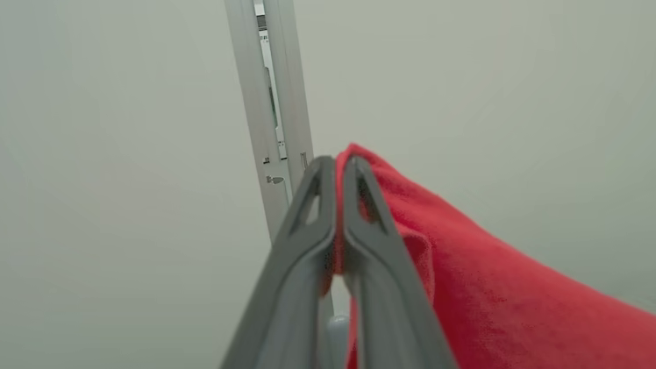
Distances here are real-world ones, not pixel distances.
(1) The point at (13,291) from the point at (185,134), distance?
Solution: Looks like 28.8 cm.
(2) What depth would a depth sensor at the camera report for the point at (234,124)?
Solution: 53.2 cm from the camera.
(3) The point at (185,134) is how far from the camera?
Solution: I'd say 52.1 cm.
(4) Looking at this photo, what's the depth of the point at (48,237)?
Solution: The point at (48,237) sits about 51.9 cm away.
(5) Length of the straight line joining the point at (291,7) and the point at (249,50)?
Solution: 7.3 cm or so.
(6) What is the Euclidean distance between the point at (234,124) and the point at (535,5)?
Solution: My estimate is 44.6 cm.
(7) Could you estimate how far the point at (249,50) is from the camera?
Solution: Approximately 50.8 cm.
